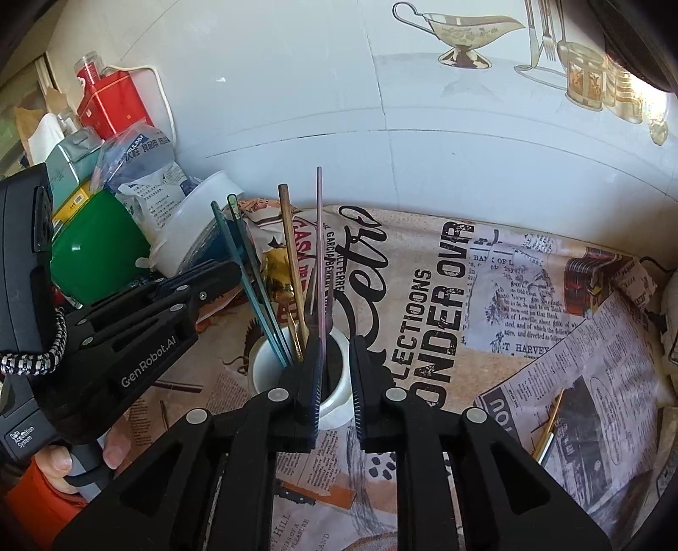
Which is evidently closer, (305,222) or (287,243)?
(287,243)

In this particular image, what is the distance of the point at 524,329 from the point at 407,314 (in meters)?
0.155

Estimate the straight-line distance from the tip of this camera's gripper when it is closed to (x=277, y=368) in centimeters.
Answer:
12.2

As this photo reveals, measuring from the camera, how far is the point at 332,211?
14.46 inches

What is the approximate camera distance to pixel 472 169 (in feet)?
0.881

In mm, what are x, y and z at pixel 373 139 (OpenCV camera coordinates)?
(53, -176, 292)

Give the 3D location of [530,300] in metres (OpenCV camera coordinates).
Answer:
(0.263, 0.028, 0.272)

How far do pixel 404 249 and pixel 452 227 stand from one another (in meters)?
0.088

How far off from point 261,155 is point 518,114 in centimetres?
36.3

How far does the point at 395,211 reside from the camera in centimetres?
33.4

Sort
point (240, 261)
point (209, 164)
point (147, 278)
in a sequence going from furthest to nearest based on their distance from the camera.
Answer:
1. point (209, 164)
2. point (147, 278)
3. point (240, 261)

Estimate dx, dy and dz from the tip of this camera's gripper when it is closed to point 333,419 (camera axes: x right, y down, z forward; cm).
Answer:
(0.1, 9.3, 8.9)

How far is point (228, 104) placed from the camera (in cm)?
30.4

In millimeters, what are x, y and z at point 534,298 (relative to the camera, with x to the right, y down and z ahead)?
(271, 25, 272)

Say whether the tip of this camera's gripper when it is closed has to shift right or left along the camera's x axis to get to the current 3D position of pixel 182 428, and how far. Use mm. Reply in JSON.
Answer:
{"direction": "left", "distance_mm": 43}

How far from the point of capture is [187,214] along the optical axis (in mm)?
292

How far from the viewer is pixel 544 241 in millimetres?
258

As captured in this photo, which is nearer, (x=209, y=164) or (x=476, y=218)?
(x=476, y=218)

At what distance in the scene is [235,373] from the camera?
317mm

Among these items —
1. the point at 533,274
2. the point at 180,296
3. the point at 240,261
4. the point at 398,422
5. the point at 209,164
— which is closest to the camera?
the point at 398,422

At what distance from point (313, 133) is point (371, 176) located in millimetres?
100

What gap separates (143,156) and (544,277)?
61.7cm

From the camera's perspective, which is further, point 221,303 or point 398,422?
point 221,303

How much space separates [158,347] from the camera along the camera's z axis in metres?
0.087

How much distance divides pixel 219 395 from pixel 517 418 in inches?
14.21

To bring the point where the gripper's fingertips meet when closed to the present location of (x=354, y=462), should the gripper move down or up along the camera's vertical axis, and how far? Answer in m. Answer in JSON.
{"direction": "down", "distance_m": 0.149}

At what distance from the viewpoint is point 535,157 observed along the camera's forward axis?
0.212m
